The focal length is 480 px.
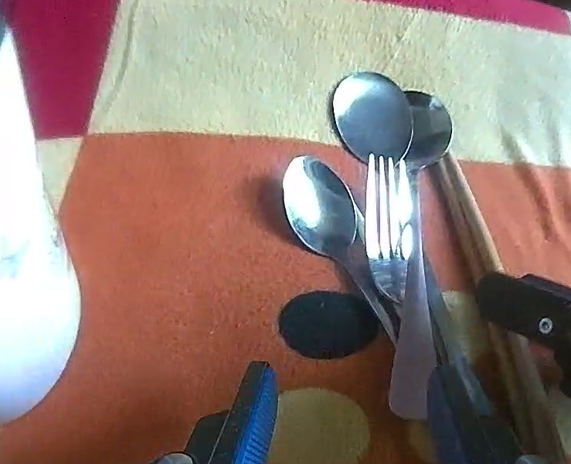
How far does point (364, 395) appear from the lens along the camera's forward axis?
161 millimetres

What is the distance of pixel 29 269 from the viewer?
0.381ft

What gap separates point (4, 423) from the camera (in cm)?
14.5

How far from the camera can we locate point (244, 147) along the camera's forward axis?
21.8 cm

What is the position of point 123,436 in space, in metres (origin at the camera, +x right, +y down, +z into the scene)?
(-0.058, 0.069, 0.148)

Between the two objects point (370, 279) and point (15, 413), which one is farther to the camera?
point (370, 279)

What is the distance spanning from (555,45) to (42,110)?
0.930 feet

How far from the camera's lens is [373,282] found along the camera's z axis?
18.2 cm

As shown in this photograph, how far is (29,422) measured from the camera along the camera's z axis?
14.7 centimetres

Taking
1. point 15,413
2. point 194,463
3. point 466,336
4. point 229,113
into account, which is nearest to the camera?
point 194,463

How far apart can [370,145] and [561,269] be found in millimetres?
108

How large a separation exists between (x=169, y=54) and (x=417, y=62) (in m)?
0.126

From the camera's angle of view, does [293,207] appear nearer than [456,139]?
Yes

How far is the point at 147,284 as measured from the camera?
7.13 inches

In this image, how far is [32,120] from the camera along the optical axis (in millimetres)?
218

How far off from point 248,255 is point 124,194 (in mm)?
64

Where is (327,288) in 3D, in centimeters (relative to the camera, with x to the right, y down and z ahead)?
(1.6, 2.2, 18.4)

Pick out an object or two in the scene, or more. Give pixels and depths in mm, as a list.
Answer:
- utensils (384, 215): 193 mm
- blanket (218, 85): 224 mm
